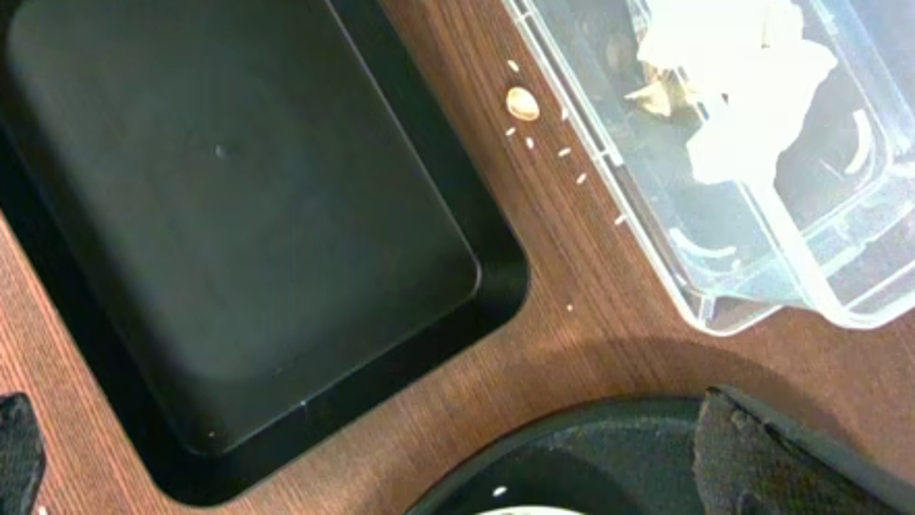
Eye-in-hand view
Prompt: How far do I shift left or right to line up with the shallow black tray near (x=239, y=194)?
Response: Roughly 6.5 cm to the left for the shallow black tray near (x=239, y=194).

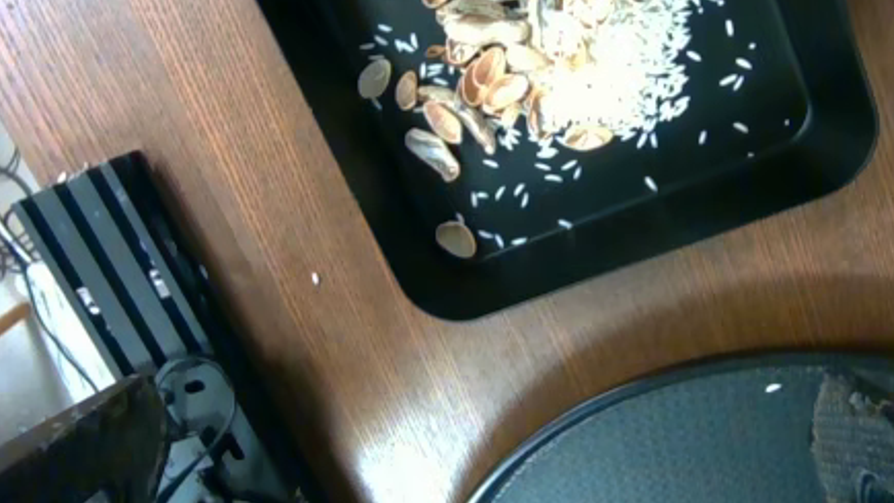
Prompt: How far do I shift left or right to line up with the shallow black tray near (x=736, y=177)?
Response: Roughly 10.1 cm to the right for the shallow black tray near (x=736, y=177).

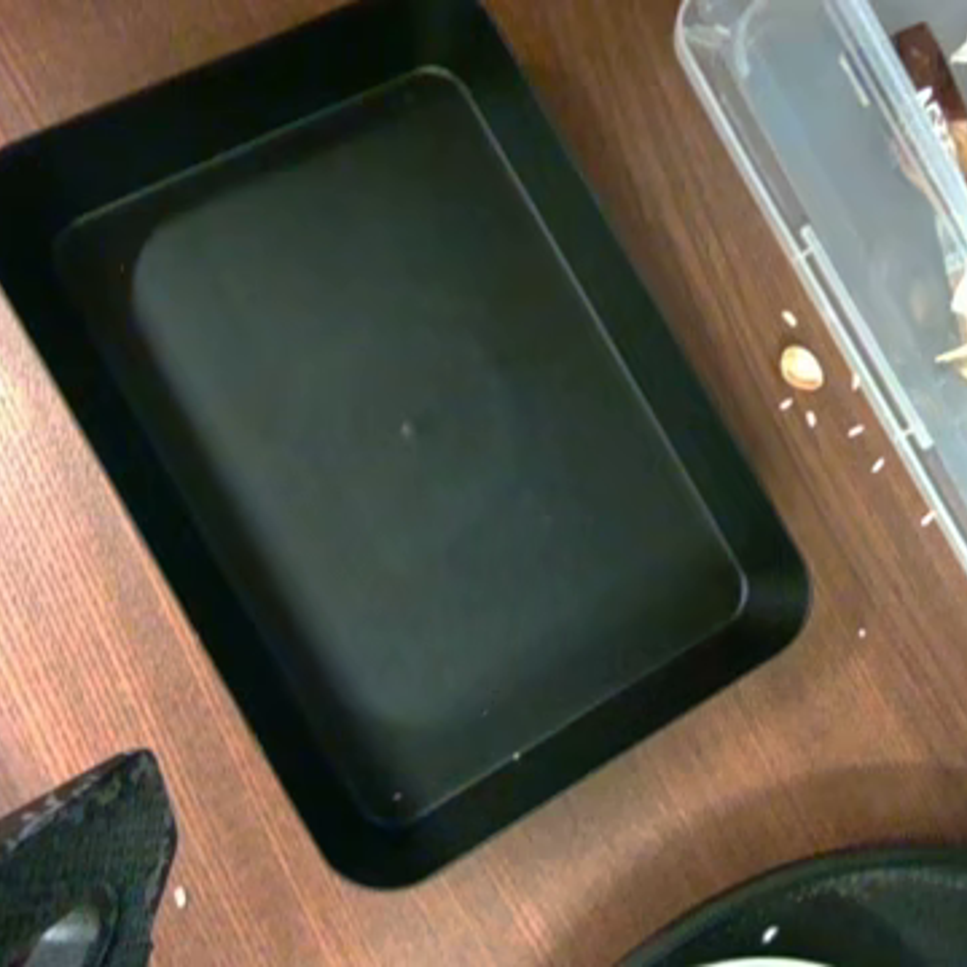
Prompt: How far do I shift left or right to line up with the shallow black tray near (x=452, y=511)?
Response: Roughly 5.6 cm to the left for the shallow black tray near (x=452, y=511).

